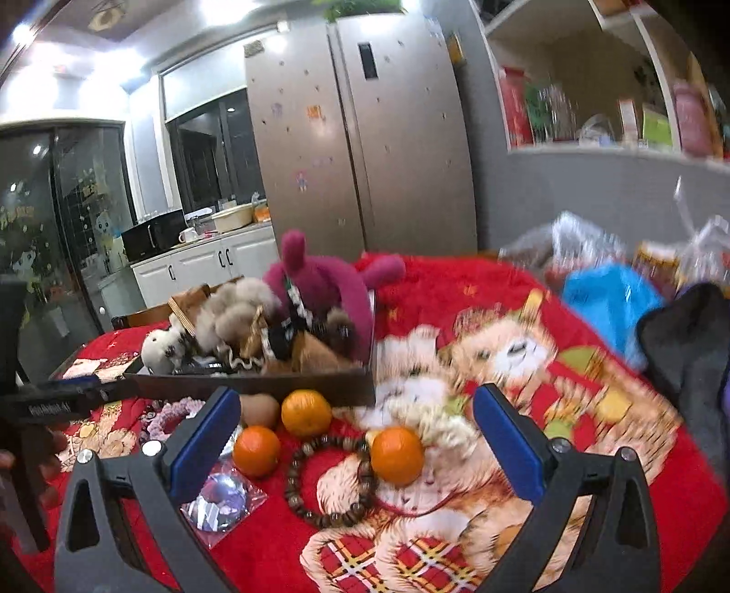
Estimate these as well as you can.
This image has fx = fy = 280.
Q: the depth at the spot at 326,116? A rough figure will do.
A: 95 cm.
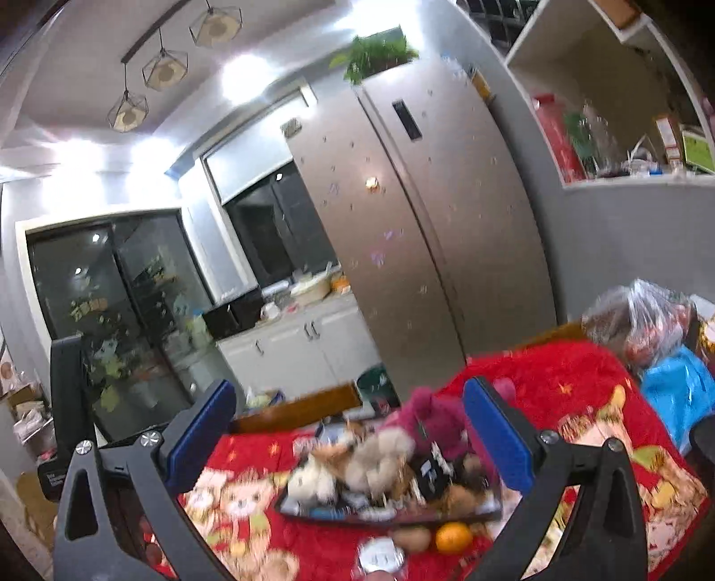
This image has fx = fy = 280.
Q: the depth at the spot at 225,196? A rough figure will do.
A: 211 cm.
